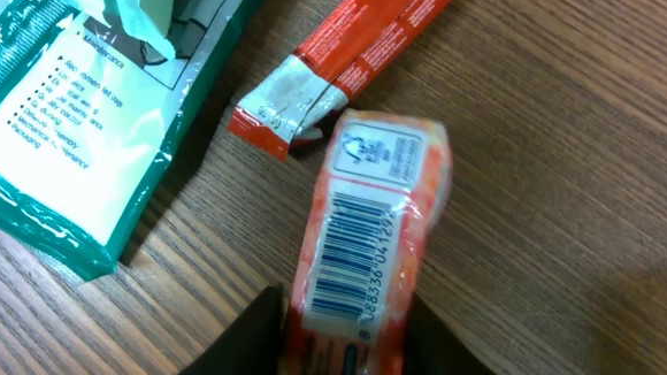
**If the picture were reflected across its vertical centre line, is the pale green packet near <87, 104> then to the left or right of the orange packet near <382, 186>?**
Right.

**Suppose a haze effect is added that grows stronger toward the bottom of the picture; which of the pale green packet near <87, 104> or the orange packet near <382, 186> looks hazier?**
The orange packet.

